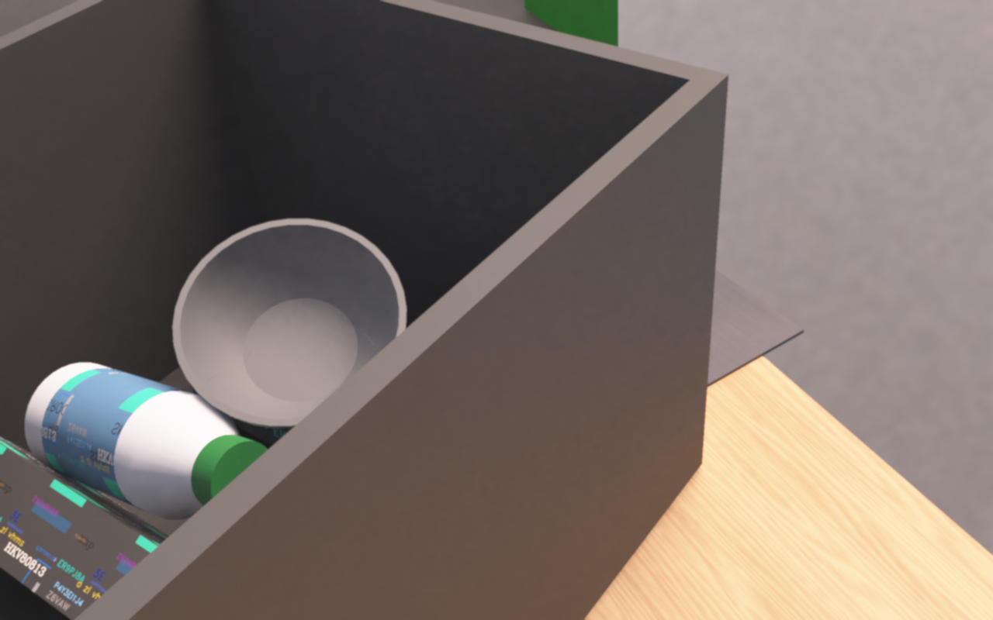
Input: Checking: how far is the bowl near (285, 318) from my camera right now?
A: 71 centimetres
B: 51 centimetres
Output: B
Input: Which of the point at (428, 156) or the bottle near (136, 439) is the shorter distance from the camera?
A: the point at (428, 156)
B: the bottle near (136, 439)
Output: B
Input: What's the difference between how far the point at (418, 299) is and how far the point at (441, 67) is from the camera?
A: 11 centimetres
B: 16 centimetres
C: 8 centimetres
D: 5 centimetres
Output: A
Input: State how much farther from the camera the point at (134, 265) is than the point at (50, 444).
A: 7 centimetres
B: 12 centimetres
C: 4 centimetres
D: 2 centimetres
Output: B
Input: Any idea how far the point at (712, 342) is from the bowl near (285, 318)?
A: 56 centimetres
B: 26 centimetres
C: 12 centimetres
Output: B
Input: Say the depth of the point at (626, 317).
A: 26 centimetres
B: 73 centimetres
C: 43 centimetres
Output: C
